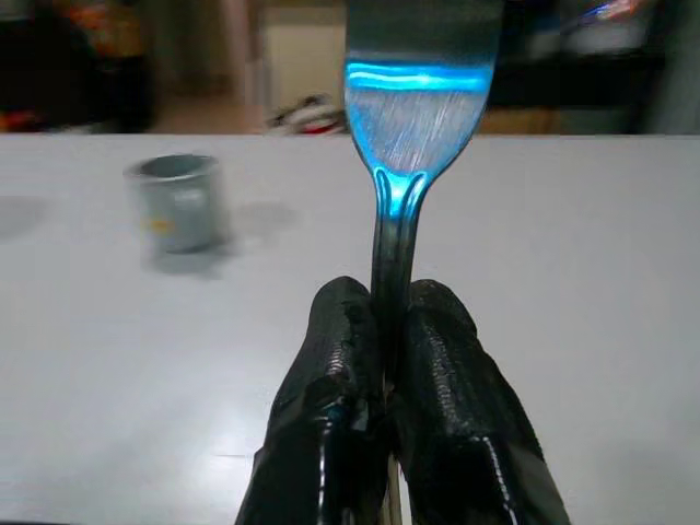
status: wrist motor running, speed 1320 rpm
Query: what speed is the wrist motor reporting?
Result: The wrist motor is reporting 1320 rpm.
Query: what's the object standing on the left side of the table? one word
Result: Cup
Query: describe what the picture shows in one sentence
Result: Two black gripper fingers hold a shiny metal utensil upright over a white table, with a blurry grey cup to the left and a cluttered room behind.
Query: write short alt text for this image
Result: A black gripper holding a metal utensil with blue reflections above a white table.
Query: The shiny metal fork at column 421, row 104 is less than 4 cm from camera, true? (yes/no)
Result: No.
